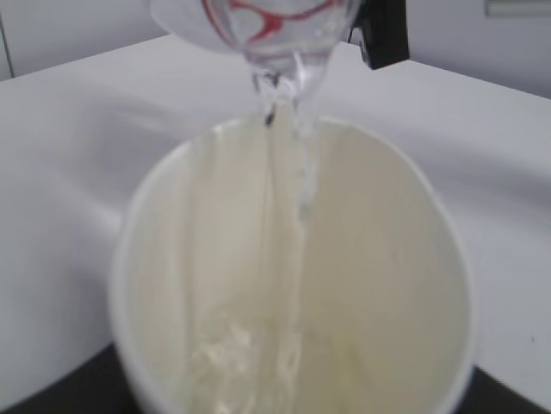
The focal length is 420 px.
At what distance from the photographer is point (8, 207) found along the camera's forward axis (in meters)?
0.238

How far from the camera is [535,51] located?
52.6 centimetres

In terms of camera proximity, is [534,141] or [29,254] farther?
[534,141]

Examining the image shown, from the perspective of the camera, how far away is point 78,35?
0.436m

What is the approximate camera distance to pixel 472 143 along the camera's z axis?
0.391 meters

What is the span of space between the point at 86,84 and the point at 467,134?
1.167ft

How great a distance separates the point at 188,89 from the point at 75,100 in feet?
0.329

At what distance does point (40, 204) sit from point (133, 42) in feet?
1.079

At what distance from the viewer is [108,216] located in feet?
0.799

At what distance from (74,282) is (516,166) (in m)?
0.347

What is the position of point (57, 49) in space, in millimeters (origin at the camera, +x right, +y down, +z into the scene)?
(-213, -140, 418)

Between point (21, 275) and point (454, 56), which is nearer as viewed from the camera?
point (21, 275)

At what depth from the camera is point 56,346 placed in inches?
6.87

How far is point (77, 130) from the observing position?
31.6 cm

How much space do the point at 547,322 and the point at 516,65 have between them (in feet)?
1.412

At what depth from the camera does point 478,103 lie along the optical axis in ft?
1.580

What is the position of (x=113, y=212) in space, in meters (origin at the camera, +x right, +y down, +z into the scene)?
(-0.094, 0.011, 0.246)

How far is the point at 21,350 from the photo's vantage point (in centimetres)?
17.1

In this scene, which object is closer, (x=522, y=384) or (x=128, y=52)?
(x=522, y=384)

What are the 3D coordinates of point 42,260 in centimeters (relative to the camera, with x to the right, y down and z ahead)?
(-11.5, 3.3, 21.0)

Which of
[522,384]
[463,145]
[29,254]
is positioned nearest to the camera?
[522,384]

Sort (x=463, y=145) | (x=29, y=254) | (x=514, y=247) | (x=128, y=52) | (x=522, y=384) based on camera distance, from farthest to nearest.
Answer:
(x=128, y=52) > (x=463, y=145) > (x=514, y=247) > (x=29, y=254) > (x=522, y=384)

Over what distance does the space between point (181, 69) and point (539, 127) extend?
1.244 feet
